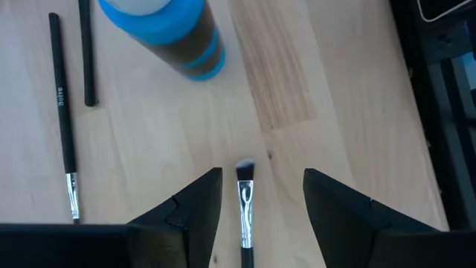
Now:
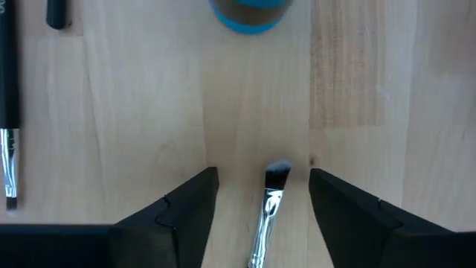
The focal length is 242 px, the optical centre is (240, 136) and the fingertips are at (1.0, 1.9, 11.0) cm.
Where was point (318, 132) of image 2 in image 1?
[269, 133]
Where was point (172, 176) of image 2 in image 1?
[176, 185]
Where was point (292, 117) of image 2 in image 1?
[248, 127]
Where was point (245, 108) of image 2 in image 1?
[214, 130]
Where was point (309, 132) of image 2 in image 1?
[262, 135]
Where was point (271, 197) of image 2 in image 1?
[245, 187]
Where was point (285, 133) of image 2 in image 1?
[246, 140]
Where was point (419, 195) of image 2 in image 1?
[365, 170]
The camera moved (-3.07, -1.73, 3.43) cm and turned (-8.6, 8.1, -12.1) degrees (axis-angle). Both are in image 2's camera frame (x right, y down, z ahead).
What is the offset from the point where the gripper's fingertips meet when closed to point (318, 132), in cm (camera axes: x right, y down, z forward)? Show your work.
In image 1: (269, 133)
Lens distortion: small
Corrected for the turn = (269, 133) rotated by (8.6, -8.1, 12.1) degrees = (239, 99)
Parallax in x = 239 - 318 = -79 px
Pixels from centre = 239 - 240 = -1 px
Depth = (focal length · move right - pixels from centre · move ahead) / parallax = (242 · (-3.07) - (-1) · 3.43) / (-79) = (-742.94 - (-3.43)) / (-79) = -739.51 / (-79) = 9.4 cm
Right of the camera = (x - centre x) · depth / focal length = (318 - 240) · 9.4 / 242 = 3.0 cm
Down from the camera = (y - centre y) · depth / focal length = (132 - 136) · 9.4 / 242 = -0.2 cm
Offset = (right, down, depth) - fingertips = (3.0, -0.2, 9.4) - (1.0, 1.9, 11.0) = (2.0, -2.1, -1.6) cm
Would the fingertips close on that exact spot? no
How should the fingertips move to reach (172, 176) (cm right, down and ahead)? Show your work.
In image 1: (176, 185)
Lens distortion: small
Corrected for the turn = (176, 185) rotated by (8.6, -8.1, 12.1) degrees = (134, 131)
Parallax in y = 131 - 176 = -45 px
Pixels from centre = 131 - 136 = -5 px
Depth = (focal length · move down - pixels from centre · move ahead) / parallax = (242 · (-1.73) - (-5) · 3.43) / (-45) = (-418.66 - (-17.15)) / (-45) = -401.51 / (-45) = 8.9 cm
Right of the camera = (x - centre x) · depth / focal length = (172 - 240) · 8.9 / 242 = -2.5 cm
Down from the camera = (y - centre y) · depth / focal length = (176 - 136) · 8.9 / 242 = 1.5 cm
Offset = (right, down, depth) - fingertips = (-2.5, 1.5, 8.9) - (1.0, 1.9, 11.0) = (-3.5, -0.4, -2.1) cm
Would the fingertips close on that exact spot? maybe
